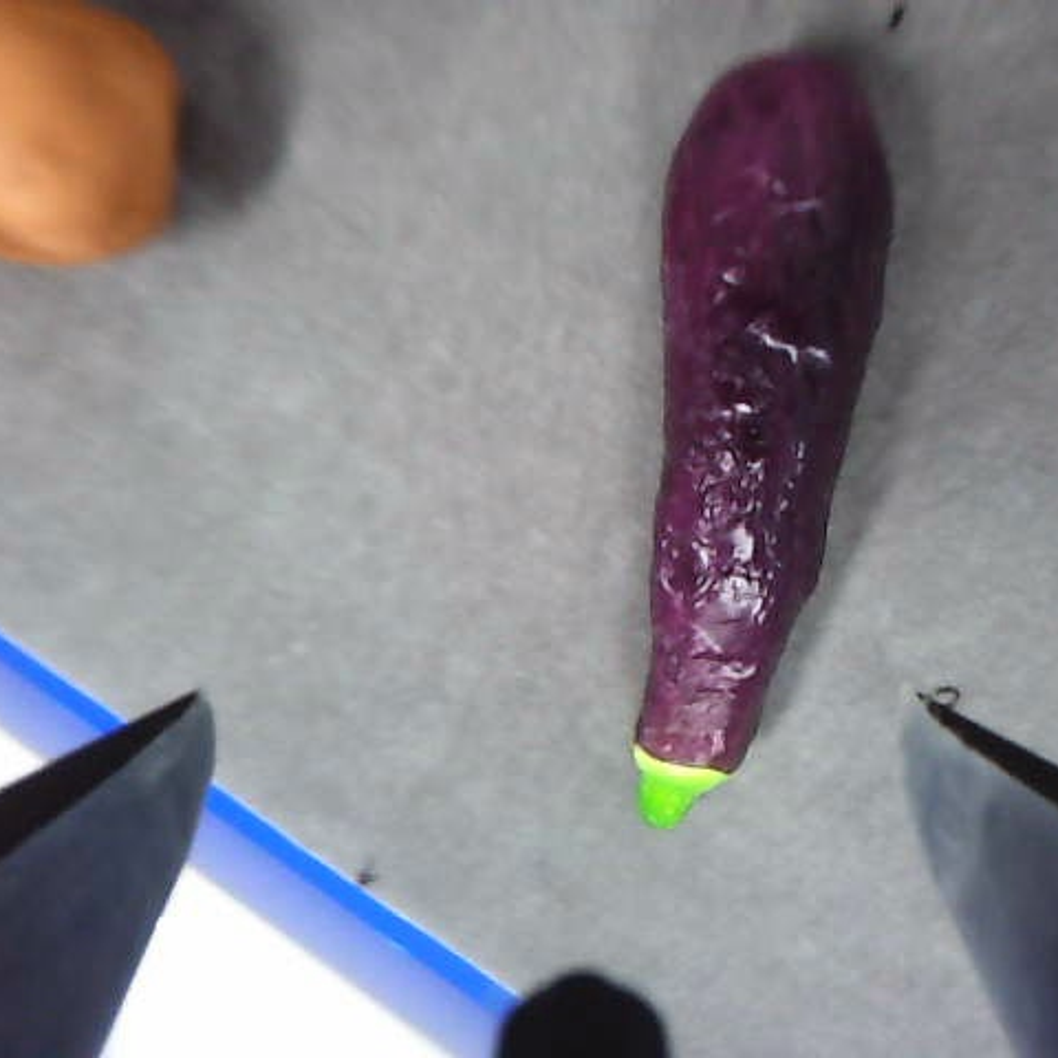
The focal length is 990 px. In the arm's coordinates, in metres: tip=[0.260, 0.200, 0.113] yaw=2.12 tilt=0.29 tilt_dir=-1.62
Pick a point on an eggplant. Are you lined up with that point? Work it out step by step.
Eggplant: pixel (779, 199)
Going straight down, the gripper lands at: (654, 578)
Error right in the image ≈ 0.021 m
Error up in the image ≈ 0.074 m
Image right, in the arm's axes = (cos(yaw), sin(yaw)) = (cos(2.12), sin(2.12)) = (-0.522, 0.853)
Image up, in the arm's axes = (-sin(yaw), cos(yaw)) = (-0.853, -0.522)
Move = error right × image right + error up × image up = 0.021 × (-0.522, 0.853) + 0.074 × (-0.853, -0.522) = (-0.074, -0.021) m
Goal = tip + move = (0.260, 0.200) + (-0.074, -0.021) = (0.186, 0.179) m
Length of the move = √((-0.074)² + (-0.021)²) = 0.077 m
Lined up (within 0.02 m)? 0.077 ≥ 0.02, so no
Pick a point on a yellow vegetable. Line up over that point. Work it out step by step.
Yellow vegetable: pixel (14, 122)
Going straight down, the gripper lands at: (654, 578)
Error right in the image ≈ -0.128 m
Error up in the image ≈ 0.089 m
Image right, in the arm's axes = (cos(yaw), sin(yaw)) = (cos(2.12), sin(2.12)) = (-0.522, 0.853)
Image up, in the arm's axes = (-sin(yaw), cos(yaw)) = (-0.853, -0.522)
Move = error right × image right + error up × image up = -0.128 × (-0.522, 0.853) + 0.089 × (-0.853, -0.522) = (-0.009, -0.156) m
Goal = tip + move = (0.260, 0.200) + (-0.009, -0.156) = (0.251, 0.044) m
Length of the move = √((-0.009)² + (-0.156)²) = 0.156 m
Lined up before the move (within 0.02 m)? 0.156 ≥ 0.02, so no
